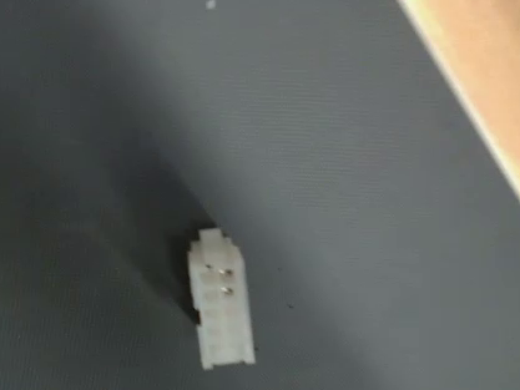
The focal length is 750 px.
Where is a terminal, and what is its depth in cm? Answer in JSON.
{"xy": [221, 300], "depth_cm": 16.8}
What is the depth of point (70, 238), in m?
0.185
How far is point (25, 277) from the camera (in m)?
0.187
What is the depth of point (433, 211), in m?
0.191
